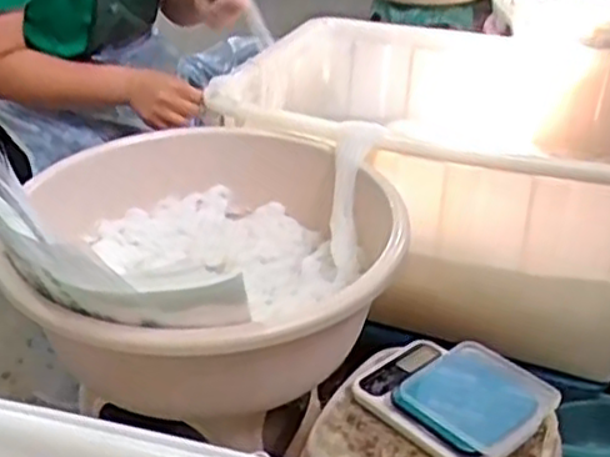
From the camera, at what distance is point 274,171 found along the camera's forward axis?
3.619 ft

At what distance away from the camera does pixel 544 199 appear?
1012mm

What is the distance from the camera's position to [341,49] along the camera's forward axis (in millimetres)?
1527

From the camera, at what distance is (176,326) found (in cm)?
75.7

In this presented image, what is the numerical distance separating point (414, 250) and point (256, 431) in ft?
1.10

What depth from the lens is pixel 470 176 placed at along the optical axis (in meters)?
1.01

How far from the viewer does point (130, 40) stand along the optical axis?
1283mm

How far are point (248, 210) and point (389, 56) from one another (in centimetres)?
49.6

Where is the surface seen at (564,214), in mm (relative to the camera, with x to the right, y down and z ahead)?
(325, -18, 1018)

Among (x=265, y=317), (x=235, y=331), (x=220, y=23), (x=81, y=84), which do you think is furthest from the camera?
(x=220, y=23)

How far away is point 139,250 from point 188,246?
0.06m

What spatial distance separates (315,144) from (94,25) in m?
0.43

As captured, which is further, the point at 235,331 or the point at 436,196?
the point at 436,196

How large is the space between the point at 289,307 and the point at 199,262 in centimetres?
16.2

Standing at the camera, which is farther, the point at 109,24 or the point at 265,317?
the point at 109,24

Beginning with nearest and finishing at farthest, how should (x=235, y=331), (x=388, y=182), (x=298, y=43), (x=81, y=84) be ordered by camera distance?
(x=235, y=331) → (x=388, y=182) → (x=81, y=84) → (x=298, y=43)

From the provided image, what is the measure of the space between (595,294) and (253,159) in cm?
49.8

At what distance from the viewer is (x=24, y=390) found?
1284mm

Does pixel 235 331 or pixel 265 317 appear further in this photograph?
pixel 265 317

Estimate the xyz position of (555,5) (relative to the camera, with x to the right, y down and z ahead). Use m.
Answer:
(0.505, -0.450, 1.637)

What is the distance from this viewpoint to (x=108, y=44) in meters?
1.26

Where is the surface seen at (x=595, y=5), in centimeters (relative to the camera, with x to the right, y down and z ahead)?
(58.6, -45.0, 164.1)

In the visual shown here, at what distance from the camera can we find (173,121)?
3.870ft
